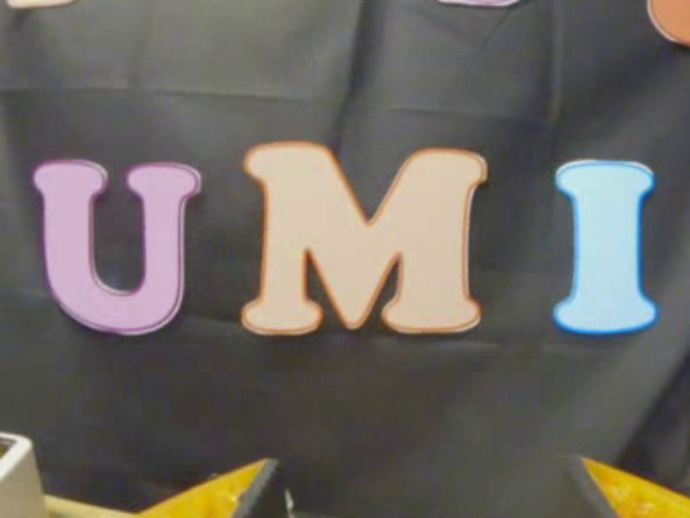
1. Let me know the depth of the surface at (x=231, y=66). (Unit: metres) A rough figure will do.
Looks like 0.85 metres.
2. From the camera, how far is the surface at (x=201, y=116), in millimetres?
Somewhere near 849 millimetres.
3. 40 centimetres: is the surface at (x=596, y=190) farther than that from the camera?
yes
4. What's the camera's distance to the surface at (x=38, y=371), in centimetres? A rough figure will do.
Around 86 centimetres.
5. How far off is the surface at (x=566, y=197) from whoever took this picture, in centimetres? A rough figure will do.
That's 79 centimetres.
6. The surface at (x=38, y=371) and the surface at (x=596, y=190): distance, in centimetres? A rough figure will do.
94 centimetres
